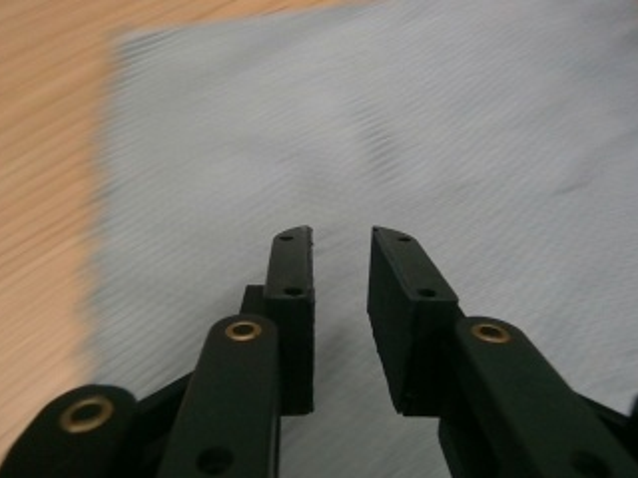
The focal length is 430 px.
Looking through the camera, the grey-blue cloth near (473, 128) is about 6.9 inches away.
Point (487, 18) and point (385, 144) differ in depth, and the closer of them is point (385, 144).
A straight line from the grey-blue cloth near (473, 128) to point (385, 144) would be 1.5 inches long.
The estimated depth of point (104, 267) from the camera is 5.5 inches.
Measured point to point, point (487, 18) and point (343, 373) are 7.2 inches apart.
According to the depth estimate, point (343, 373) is 5.2 inches from the camera.
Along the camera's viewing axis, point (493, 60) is 7.7 inches out.
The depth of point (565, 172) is 6.8 inches.
